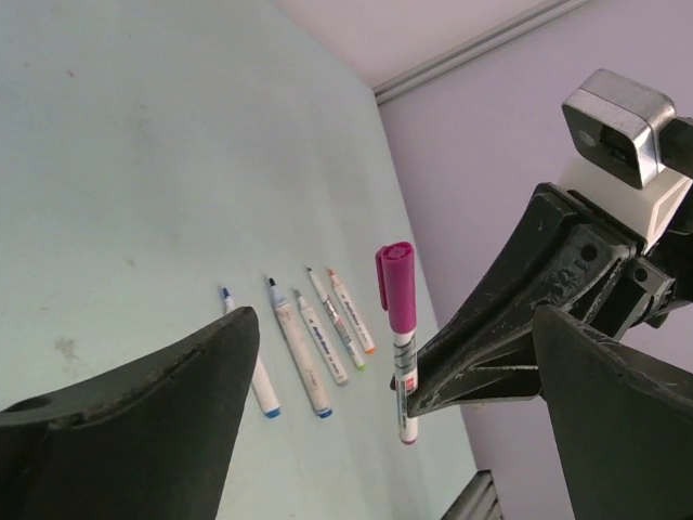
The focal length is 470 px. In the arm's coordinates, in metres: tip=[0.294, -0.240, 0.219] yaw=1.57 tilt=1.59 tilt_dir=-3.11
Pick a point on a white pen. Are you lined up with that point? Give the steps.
White pen: pixel (305, 309)
Spot straight below the gripper: (18, 438)
Gap right in the image ≈ 0.178 m
Gap up in the image ≈ 0.186 m
Image right, in the arm's axes = (cos(yaw), sin(yaw)) = (cos(1.57), sin(1.57)) = (0.001, 1.000)
Image up, in the arm's axes = (-sin(yaw), cos(yaw)) = (-1.000, 0.001)
Move = gap right * image right + gap up * image up = 0.178 * (0.001, 1.000) + 0.186 * (-1.000, 0.001) = (-0.186, 0.178) m
Goal = tip + move = (0.294, -0.240) + (-0.186, 0.178) = (0.108, -0.062) m
Length of the move = sqrt((-0.186)^2 + 0.178^2) = 0.257 m
Lined up (within 0.02 m)? 0.257 >= 0.02, so no
